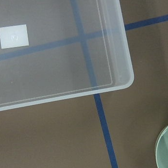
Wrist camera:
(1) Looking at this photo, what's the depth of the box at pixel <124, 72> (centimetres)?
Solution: 30.1 centimetres
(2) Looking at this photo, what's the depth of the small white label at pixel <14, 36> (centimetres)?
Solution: 36.9 centimetres
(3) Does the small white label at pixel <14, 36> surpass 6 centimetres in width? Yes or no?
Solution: No
